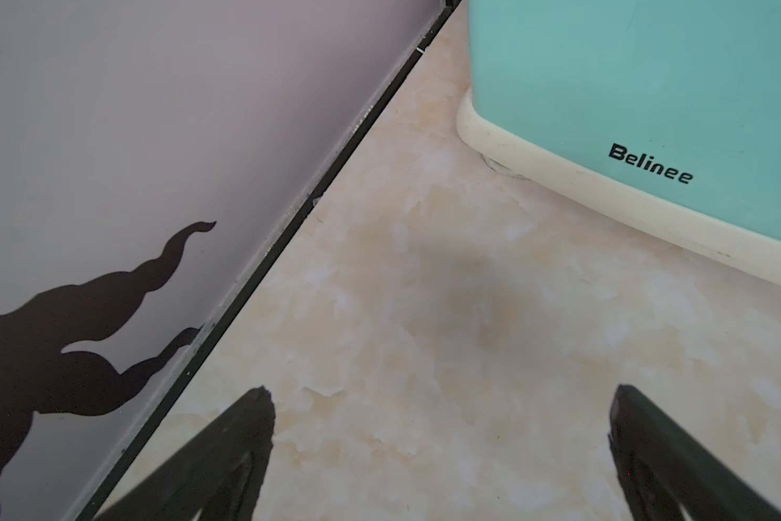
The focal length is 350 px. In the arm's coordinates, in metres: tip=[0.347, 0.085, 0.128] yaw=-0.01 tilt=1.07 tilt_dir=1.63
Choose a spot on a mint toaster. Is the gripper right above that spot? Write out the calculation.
Mint toaster: pixel (704, 51)
Spot straight below the gripper: (460, 441)
Error right in the picture ≈ 0.104 m
Error up in the picture ≈ 0.108 m
Picture right, in the arm's axes = (cos(yaw), sin(yaw)) = (cos(-0.01), sin(-0.01)) = (1.000, -0.010)
Picture up, in the arm's axes = (-sin(yaw), cos(yaw)) = (0.010, 1.000)
Move = error right * picture right + error up * picture up = 0.104 * (1.000, -0.010) + 0.108 * (0.010, 1.000) = (0.105, 0.107) m
Target = tip + move = (0.347, 0.085) + (0.105, 0.107) = (0.452, 0.192) m
Length of the move = sqrt(0.105^2 + 0.107^2) = 0.150 m
Lined up (within 0.02 m)? 0.150 >= 0.02, so no
